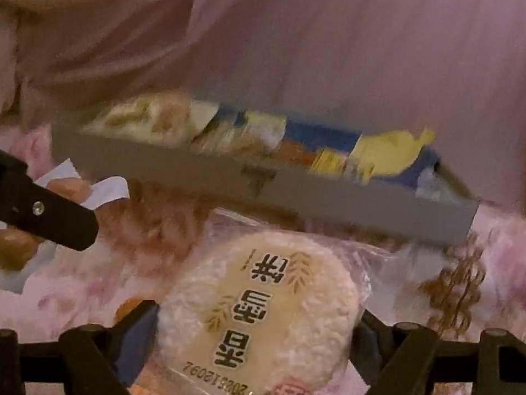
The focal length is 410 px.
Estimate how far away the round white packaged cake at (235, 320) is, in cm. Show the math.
True size ≈ 6.1 cm
Edge pixels: (158, 315), (352, 329)
Apparent size = sqrt((352 - 158)^2 + (329 - 315)^2) = 195 px
Depth = focal length * true size / apparent size = 410 * 6.1 / 195 = 12.8 cm
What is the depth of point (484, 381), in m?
0.063
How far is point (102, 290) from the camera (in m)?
0.291
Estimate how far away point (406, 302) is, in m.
0.301
